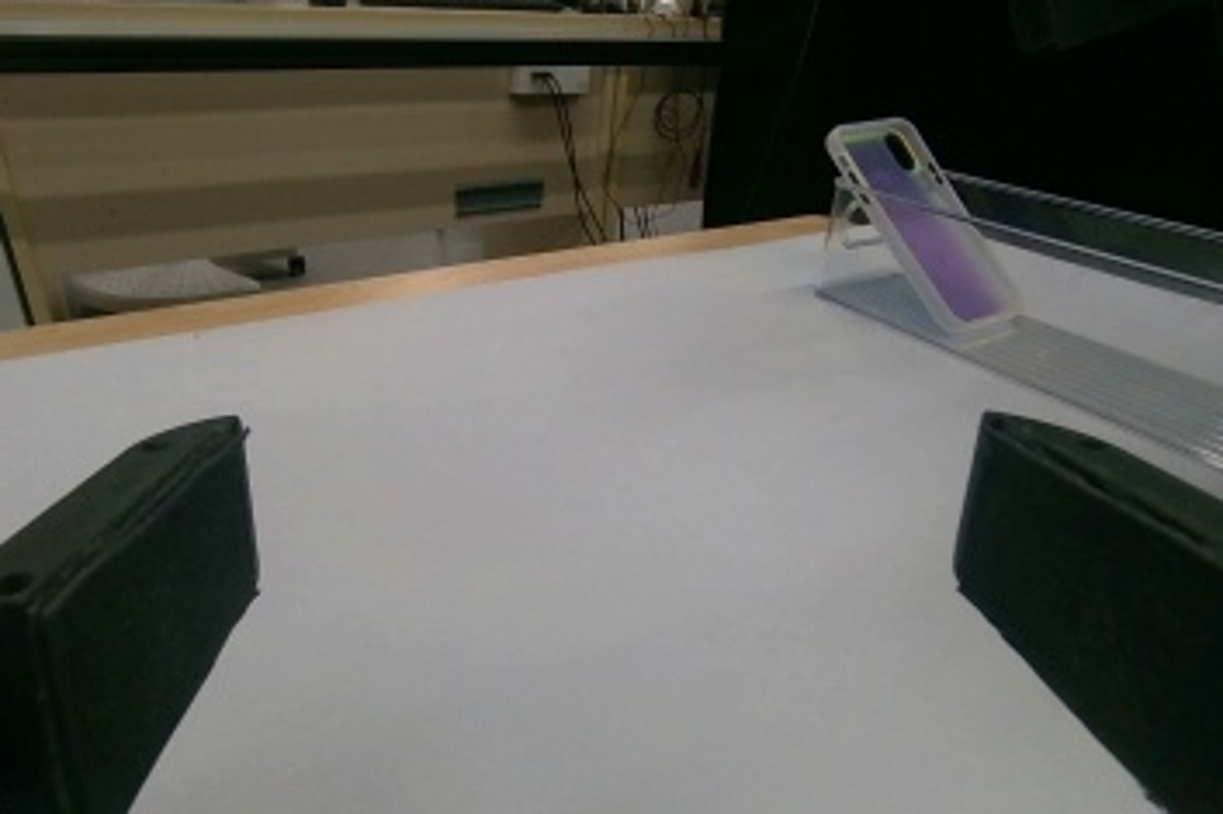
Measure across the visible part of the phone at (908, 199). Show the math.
True size ~ 15.2 cm
Opposite edges: (859, 121), (990, 330)
Size in pixels = sqrt((990 - 859)**2 + (330 - 121)**2) = 247 px
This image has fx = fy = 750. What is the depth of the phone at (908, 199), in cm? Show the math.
Depth = focal length * true size / size in pixels = 750 * 15.2 / 247 = 46.2 cm
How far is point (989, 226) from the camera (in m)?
0.431
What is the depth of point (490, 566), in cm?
24.5
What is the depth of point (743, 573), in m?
0.246
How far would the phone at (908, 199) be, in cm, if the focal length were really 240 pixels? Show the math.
Depth = focal length * true size / size in pixels = 240 * 15.2 / 247 = 14.8 cm
